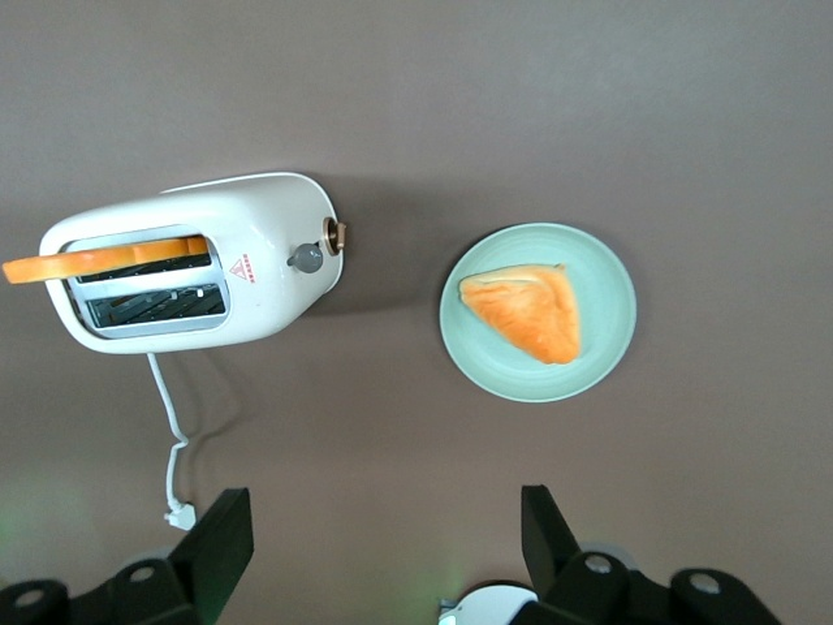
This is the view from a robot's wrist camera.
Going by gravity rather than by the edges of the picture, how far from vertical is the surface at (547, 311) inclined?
Around 64 deg.
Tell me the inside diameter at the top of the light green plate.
Around 192 millimetres.
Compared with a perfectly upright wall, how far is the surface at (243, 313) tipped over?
Around 86 deg.
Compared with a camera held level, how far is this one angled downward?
Around 69 deg.
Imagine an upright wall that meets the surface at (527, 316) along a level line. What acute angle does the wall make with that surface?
Around 83 deg.
